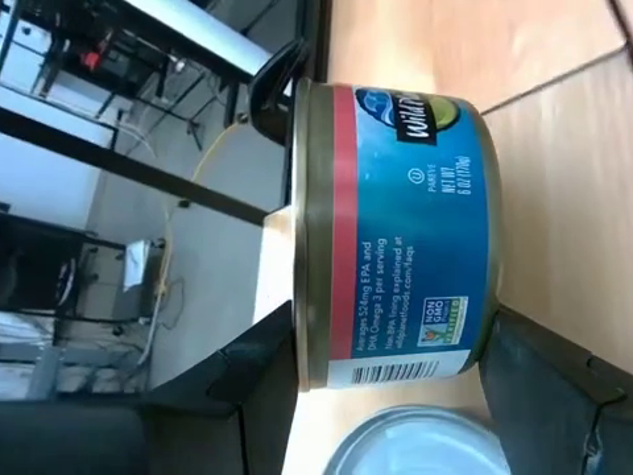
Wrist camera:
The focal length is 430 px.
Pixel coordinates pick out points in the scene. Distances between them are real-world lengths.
Input: Any idea how far pixel (323, 385) is from pixel (112, 314)? Round it.
Output: approximately 323 cm
Input: Estimate depth: the label wall @ (400, 317). Round it.
Output: approximately 8 cm
Input: Say the depth of pixel (15, 243). Round it.
Output: approximately 309 cm
Input: Which is the closer of the two, pixel (323, 385) or pixel (543, 387)?
Output: pixel (543, 387)
